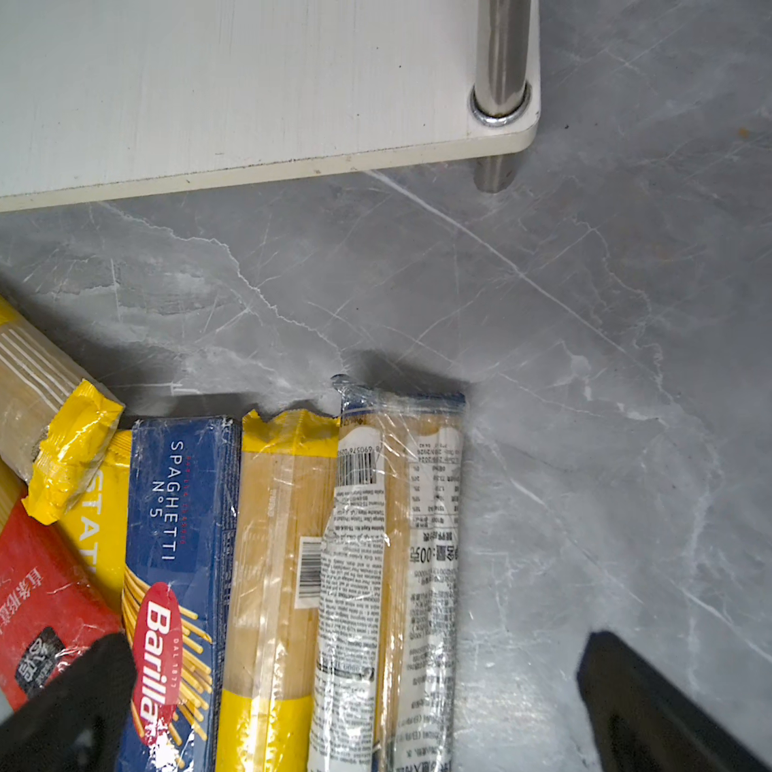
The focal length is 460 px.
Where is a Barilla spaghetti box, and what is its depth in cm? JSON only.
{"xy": [186, 451], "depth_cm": 29.2}
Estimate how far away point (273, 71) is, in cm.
27.4
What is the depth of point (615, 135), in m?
0.287
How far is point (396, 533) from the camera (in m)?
0.251
